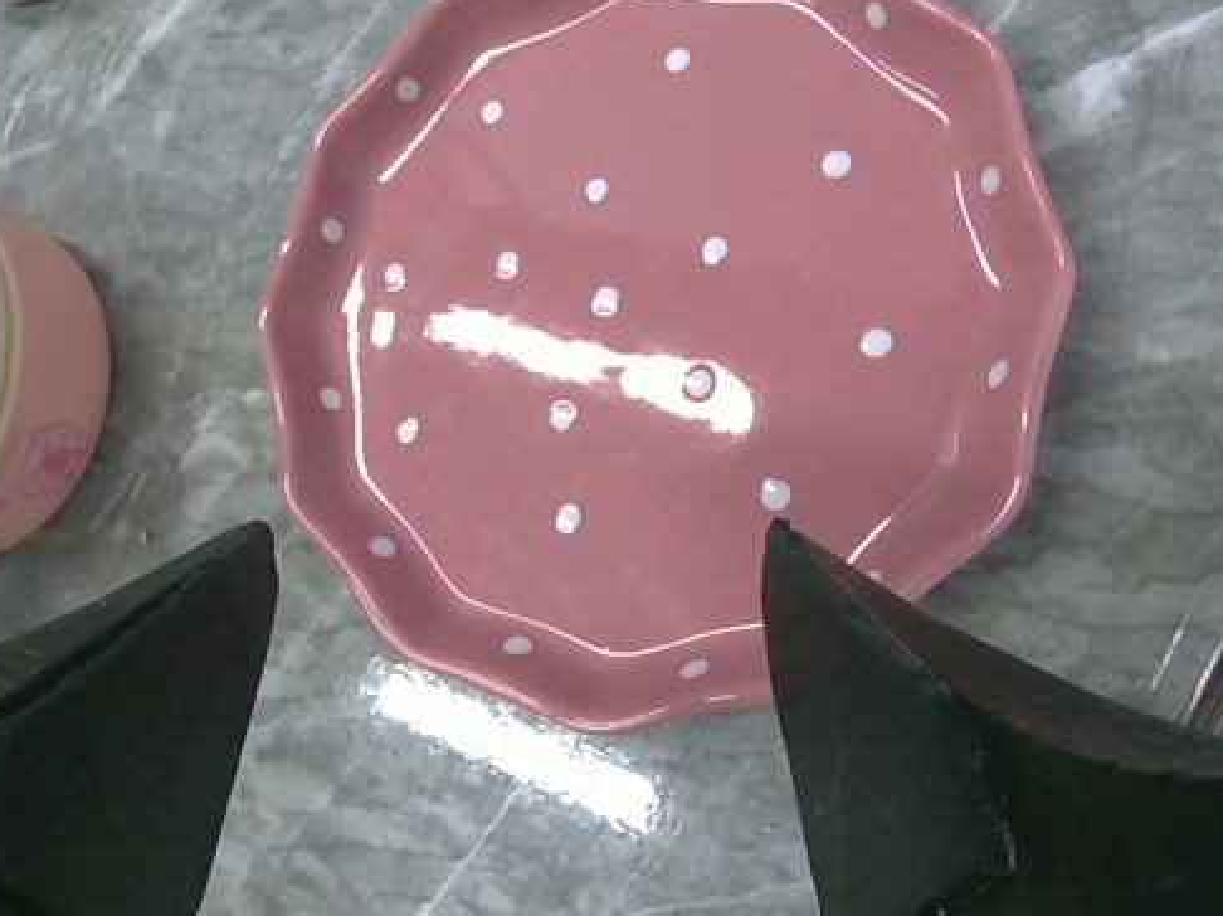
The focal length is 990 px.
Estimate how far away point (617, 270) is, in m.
0.25
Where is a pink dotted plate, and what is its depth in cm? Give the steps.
Location: (675, 250)
Endpoints: (321, 545), (1004, 68)
Span in pixels = sqrt((1004 - 321)**2 + (545 - 68)**2) = 833 px
Physical span ~ 19.2 cm
Depth = focal length * physical span / span in pixels = 990 * 19.2 / 833 = 22.8 cm
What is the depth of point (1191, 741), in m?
0.07
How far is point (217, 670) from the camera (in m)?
0.12
